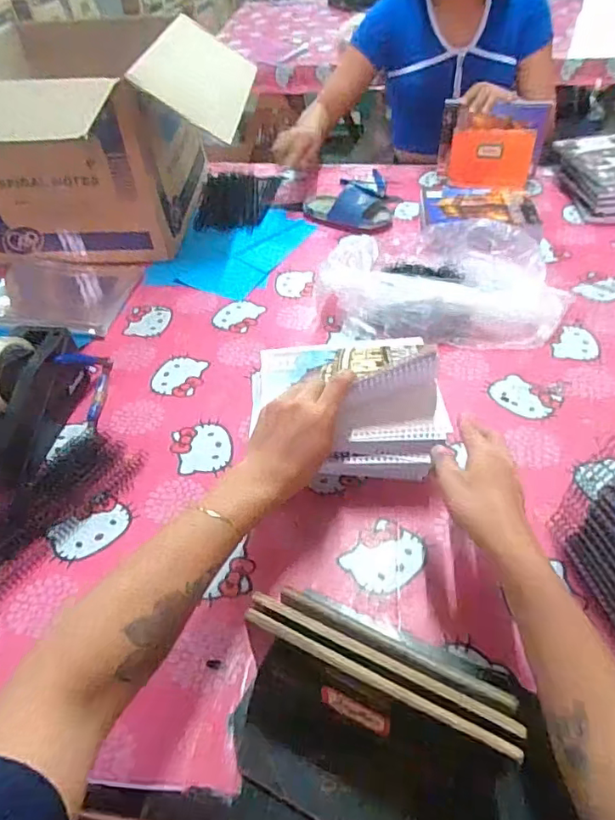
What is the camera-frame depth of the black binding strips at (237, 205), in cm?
114.0
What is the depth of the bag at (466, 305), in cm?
80.5
